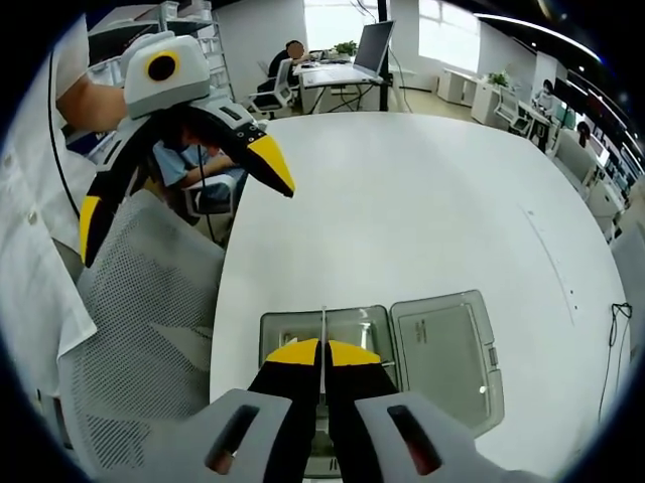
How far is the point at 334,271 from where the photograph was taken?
0.844 ft

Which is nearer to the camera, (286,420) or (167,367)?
(286,420)

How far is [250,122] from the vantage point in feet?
0.45

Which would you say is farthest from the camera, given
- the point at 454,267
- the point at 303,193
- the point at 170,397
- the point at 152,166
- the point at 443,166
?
the point at 152,166

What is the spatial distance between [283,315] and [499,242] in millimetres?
335

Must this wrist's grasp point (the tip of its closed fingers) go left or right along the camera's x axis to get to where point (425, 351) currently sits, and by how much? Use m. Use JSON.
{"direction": "right", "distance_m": 0.092}

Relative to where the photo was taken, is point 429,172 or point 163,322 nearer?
point 163,322

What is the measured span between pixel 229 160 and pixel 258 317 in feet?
2.50

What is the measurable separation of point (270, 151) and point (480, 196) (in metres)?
0.39

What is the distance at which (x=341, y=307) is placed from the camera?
0.23m

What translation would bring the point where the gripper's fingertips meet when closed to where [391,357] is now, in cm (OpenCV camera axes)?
(5.5, 3.6, 3.6)

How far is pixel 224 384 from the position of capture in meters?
0.18

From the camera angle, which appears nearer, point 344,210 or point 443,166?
point 344,210

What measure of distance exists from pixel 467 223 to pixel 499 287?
11.6cm

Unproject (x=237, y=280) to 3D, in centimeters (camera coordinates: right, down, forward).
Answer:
(-11.2, 4.4, 25.8)

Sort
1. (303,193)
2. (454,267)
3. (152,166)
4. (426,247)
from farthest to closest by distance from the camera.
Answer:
(152,166) → (303,193) → (426,247) → (454,267)

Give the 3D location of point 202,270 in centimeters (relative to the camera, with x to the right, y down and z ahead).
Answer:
(-16.1, 3.2, 24.9)

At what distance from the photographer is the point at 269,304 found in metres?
0.24

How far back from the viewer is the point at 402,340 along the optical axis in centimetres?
17.2

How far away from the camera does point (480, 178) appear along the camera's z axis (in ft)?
1.16

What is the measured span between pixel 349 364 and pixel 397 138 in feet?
1.70

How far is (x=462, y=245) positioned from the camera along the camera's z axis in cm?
26.3

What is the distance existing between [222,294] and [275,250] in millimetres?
93

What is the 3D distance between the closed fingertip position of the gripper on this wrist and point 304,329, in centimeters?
7.4

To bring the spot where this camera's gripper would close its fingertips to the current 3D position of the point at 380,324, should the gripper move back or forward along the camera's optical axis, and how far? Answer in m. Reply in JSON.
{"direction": "forward", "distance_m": 0.059}

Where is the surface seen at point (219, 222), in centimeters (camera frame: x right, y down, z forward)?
(-63.6, -14.1, 118.5)

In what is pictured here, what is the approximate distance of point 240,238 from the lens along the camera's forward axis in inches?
11.79
